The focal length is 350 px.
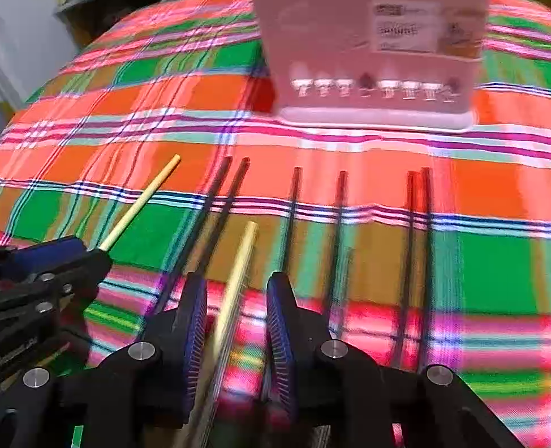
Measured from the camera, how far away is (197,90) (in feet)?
0.889

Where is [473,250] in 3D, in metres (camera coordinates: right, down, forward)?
(0.100, 0.015, 0.155)

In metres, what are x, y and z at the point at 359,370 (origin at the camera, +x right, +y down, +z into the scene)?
(0.020, 0.035, 0.076)

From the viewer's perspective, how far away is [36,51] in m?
0.999

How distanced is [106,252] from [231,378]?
0.359ft

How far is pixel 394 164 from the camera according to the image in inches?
7.68

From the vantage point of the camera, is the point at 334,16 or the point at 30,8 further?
the point at 30,8

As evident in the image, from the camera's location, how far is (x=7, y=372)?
88mm

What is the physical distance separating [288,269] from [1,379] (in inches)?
5.34

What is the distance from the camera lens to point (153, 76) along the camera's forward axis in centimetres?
30.6

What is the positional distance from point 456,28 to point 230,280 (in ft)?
0.598

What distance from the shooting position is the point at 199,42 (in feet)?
1.071

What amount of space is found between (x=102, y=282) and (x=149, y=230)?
1.67 inches

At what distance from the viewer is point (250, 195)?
19.9 cm

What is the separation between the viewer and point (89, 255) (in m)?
0.171

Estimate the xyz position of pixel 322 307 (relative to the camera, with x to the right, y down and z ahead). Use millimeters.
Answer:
(22, 38, 155)

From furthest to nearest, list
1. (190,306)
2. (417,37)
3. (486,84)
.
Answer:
(486,84) → (417,37) → (190,306)

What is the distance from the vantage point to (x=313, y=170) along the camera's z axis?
0.203 metres

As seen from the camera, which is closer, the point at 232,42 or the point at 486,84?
the point at 486,84

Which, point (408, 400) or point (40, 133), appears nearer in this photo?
point (408, 400)

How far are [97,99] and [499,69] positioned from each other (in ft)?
1.263

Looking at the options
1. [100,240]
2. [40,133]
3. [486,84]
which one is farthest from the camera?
[40,133]

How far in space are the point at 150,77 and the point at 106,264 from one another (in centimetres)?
21.1
